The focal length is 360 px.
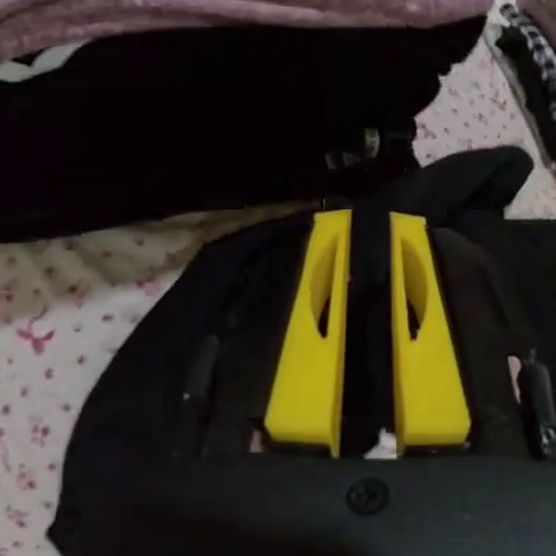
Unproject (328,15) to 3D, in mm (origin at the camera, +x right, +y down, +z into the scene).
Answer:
(17, -115, 131)

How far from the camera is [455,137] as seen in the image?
301mm

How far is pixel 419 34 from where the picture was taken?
14.8 cm

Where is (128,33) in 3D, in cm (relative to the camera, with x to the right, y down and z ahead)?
(-6.6, -9.2, 11.8)

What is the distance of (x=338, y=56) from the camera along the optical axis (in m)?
0.152

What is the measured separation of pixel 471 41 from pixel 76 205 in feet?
0.854

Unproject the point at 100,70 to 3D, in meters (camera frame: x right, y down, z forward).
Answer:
(-0.080, -0.081, 0.129)

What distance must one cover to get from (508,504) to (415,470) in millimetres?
16

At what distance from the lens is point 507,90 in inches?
13.28

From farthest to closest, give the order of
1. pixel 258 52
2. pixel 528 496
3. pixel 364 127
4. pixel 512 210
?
pixel 512 210 > pixel 364 127 > pixel 258 52 > pixel 528 496

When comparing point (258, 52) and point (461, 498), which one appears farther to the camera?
point (258, 52)

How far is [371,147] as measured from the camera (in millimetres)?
218

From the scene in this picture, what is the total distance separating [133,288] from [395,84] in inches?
8.10

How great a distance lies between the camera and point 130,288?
0.232 meters

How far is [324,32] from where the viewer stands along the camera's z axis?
0.455 feet

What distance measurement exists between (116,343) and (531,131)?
1.507 feet

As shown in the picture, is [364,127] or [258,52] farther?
[364,127]

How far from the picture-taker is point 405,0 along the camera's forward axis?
131mm

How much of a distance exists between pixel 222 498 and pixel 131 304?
0.639 feet

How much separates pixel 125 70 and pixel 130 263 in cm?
13.2

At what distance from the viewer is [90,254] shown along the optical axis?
0.234 m

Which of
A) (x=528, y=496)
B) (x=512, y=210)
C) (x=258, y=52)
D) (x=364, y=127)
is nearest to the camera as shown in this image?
(x=528, y=496)
